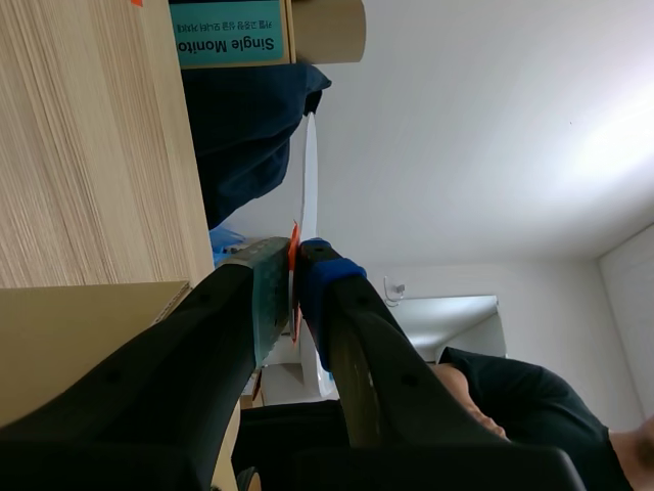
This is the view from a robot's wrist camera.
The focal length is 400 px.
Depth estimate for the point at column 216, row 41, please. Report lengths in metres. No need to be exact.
Roughly 0.46 metres
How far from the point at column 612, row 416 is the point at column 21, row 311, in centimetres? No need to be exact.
Roughly 288 centimetres
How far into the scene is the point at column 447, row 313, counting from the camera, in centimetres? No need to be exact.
Roughly 264 centimetres
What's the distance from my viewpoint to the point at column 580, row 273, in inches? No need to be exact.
Roughly 98 inches
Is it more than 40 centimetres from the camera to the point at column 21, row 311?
No
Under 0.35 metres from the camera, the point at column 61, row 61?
Yes
